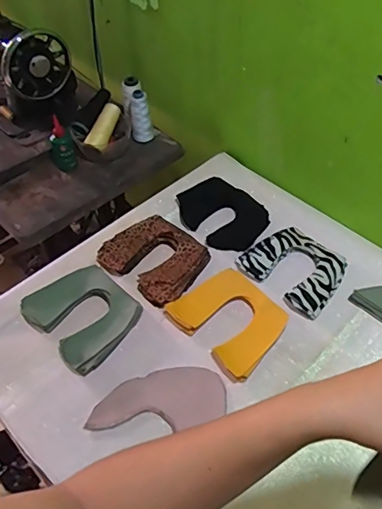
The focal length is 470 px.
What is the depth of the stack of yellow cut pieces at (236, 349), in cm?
70.4
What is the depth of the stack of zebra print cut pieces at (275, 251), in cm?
77.9
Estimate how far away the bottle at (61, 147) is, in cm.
93.6
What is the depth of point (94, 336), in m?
0.696
